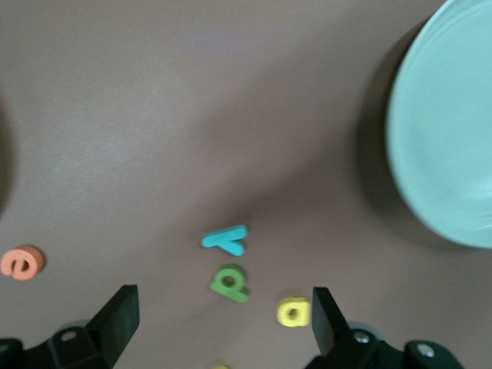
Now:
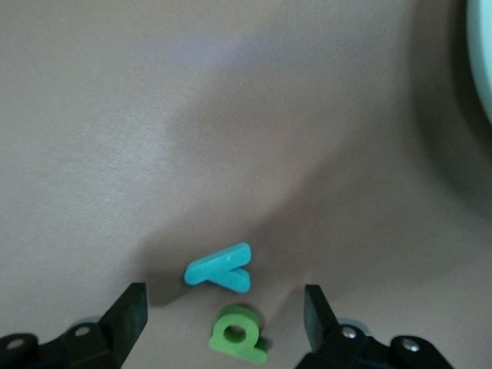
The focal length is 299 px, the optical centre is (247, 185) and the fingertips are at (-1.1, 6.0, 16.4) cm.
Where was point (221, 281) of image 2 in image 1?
[224, 247]
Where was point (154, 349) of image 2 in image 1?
[174, 286]
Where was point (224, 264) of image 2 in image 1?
[227, 237]
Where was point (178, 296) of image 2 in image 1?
[196, 252]
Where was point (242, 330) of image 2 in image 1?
[233, 280]
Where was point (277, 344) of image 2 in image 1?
[255, 292]
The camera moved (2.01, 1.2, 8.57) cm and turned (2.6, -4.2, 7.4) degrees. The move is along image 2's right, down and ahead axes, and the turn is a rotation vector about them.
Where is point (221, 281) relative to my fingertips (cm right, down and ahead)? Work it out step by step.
Match in image 1: (224, 247)
Lens distortion: small
With the camera's turn undone = (224, 247) rotated by (-2.6, 4.2, -7.4) degrees = (255, 262)
Disparity in x = 255 − 221 = 34 px
Pixels from centre = 255 − 247 = 8 px
Depth = (focal length × move right − pixels from centre × move ahead) ÷ disparity = (299 × 2.01 − 8 × 8.57) ÷ 34 = (600.99 − 68.56) ÷ 34 = 532.43 ÷ 34 = 15.7 cm
Right of the camera = (x − centre x) × depth ÷ focal length = (221 − 247) × 15.7 ÷ 299 = -1.4 cm
Down from the camera = (y − centre y) × depth ÷ focal length = (281 − 185) × 15.7 ÷ 299 = 5.0 cm
From the fingertips = (right, down, depth) − fingertips = (-1.4, 5.0, 15.7) − (-1.1, 6.0, 16.4) = (-0.3, -1.0, -0.7) cm
Would closing now pinch that exact spot? maybe
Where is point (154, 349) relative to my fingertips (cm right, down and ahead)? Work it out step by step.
Match in image 1: (174, 286)
Lens distortion: small
With the camera's turn undone = (174, 286) rotated by (-2.6, 4.2, -7.4) degrees = (210, 307)
Disparity in x = 210 − 154 = 56 px
Pixels from centre = 210 − 247 = -37 px
Depth = (focal length × move right − pixels from centre × move ahead) ÷ disparity = (299 × 2.01 − (-37) × 8.57) ÷ 56 = (600.99 − (-317.09)) ÷ 56 = 918.08 ÷ 56 = 16.4 cm
Right of the camera = (x − centre x) × depth ÷ focal length = (154 − 247) × 16.4 ÷ 299 = -5.1 cm
Down from the camera = (y − centre y) × depth ÷ focal length = (349 − 185) × 16.4 ÷ 299 = 9.0 cm
From the fingertips = (right, down, depth) − fingertips = (-5.1, 9.0, 16.4) − (-1.1, 6.0, 16.4) = (-4.0, 3.0, 0.0) cm
Would closing now pinch that exact spot? no
